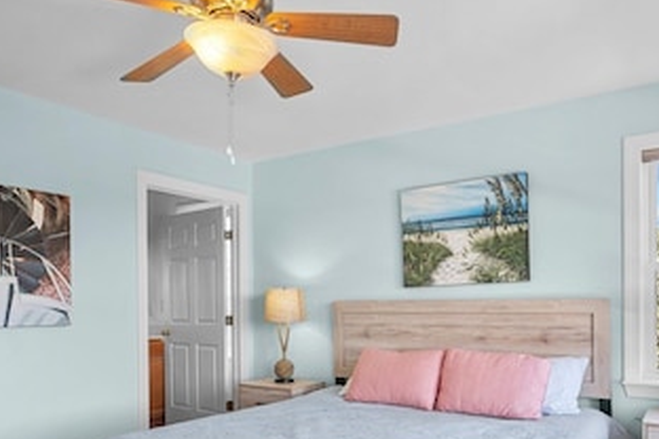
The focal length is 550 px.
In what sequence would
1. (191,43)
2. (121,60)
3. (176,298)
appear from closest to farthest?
1. (191,43)
2. (121,60)
3. (176,298)

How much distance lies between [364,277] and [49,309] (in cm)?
206

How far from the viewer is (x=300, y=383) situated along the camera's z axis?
4.00 meters

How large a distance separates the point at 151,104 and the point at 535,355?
277cm

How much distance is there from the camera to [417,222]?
3.83m

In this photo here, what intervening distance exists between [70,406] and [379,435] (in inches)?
83.1

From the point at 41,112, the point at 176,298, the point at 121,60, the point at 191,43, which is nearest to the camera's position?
the point at 191,43

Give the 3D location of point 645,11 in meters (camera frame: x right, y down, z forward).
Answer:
(1.32, -0.84, 2.39)

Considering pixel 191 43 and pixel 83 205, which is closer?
pixel 191 43

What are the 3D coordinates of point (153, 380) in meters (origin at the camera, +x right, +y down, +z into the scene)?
(-1.67, 1.56, 5.16)

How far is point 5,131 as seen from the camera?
3.30 m

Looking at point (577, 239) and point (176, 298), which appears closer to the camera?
point (577, 239)

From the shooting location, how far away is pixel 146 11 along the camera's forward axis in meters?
2.47

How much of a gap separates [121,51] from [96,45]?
11cm

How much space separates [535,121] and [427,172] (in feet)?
2.49

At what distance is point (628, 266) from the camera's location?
3005 millimetres

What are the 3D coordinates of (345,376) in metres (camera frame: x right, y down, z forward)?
(0.12, 1.18, 3.93)

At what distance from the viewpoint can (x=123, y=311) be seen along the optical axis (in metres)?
3.72

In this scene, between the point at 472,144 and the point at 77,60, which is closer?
the point at 77,60

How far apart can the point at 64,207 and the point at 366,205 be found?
198 centimetres

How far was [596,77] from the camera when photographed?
304 cm

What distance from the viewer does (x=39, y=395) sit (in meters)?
3.21

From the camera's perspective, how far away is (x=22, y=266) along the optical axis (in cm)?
323
